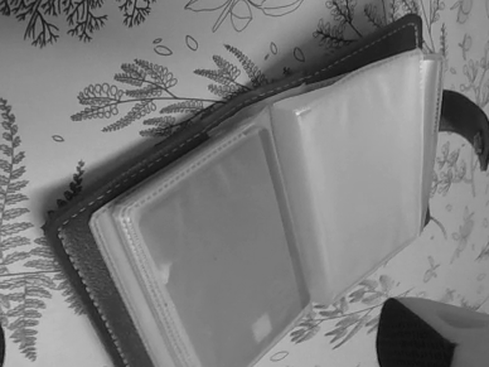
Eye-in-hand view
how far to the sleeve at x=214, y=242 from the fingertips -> 67 millimeters
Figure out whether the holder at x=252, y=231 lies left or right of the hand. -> Right
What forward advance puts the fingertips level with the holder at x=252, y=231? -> 69 millimeters
